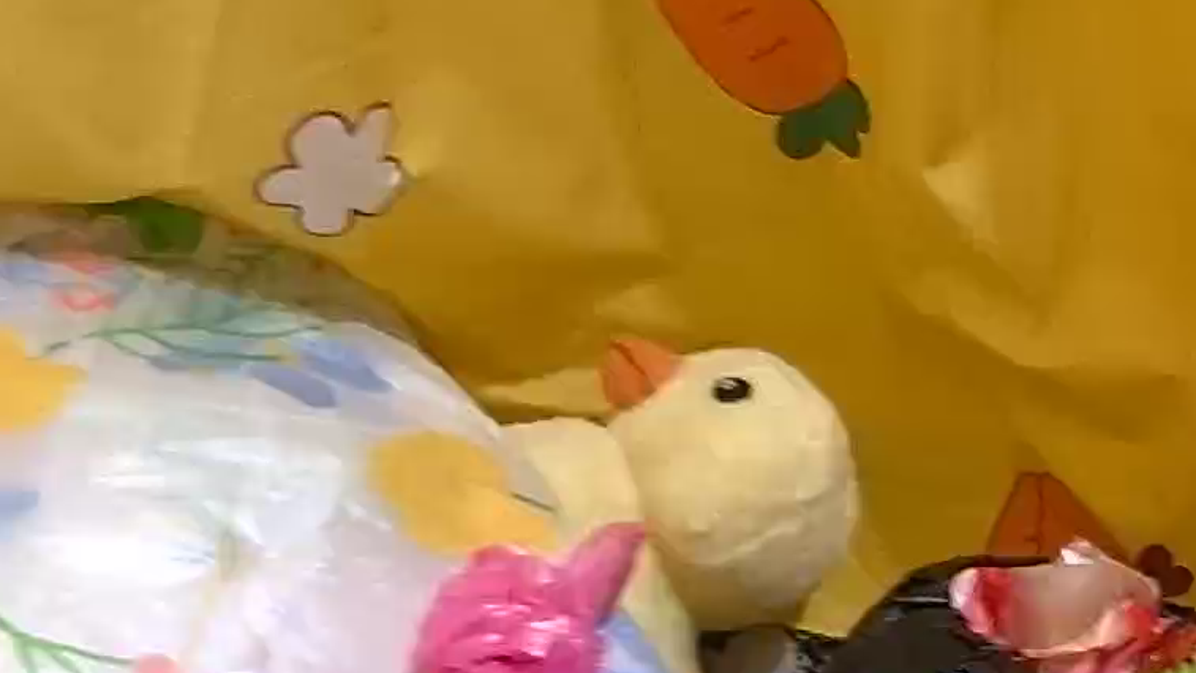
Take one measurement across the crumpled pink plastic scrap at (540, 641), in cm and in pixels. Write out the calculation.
Actual size ≈ 5.4 cm
Opposite edges: (427, 606), (603, 661)
Apparent size = √((603 − 427)² + (661 − 606)²) = 184 px
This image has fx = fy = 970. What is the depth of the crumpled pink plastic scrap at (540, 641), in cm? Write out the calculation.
Depth = focal length × actual size ÷ apparent size = 970 × 5.4 ÷ 184 = 28.5 cm
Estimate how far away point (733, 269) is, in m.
0.578
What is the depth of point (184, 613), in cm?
27.2
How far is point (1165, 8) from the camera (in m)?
0.351
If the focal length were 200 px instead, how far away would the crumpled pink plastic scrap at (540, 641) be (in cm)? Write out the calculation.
Depth = focal length × actual size ÷ apparent size = 200 × 5.4 ÷ 184 = 5.9 cm
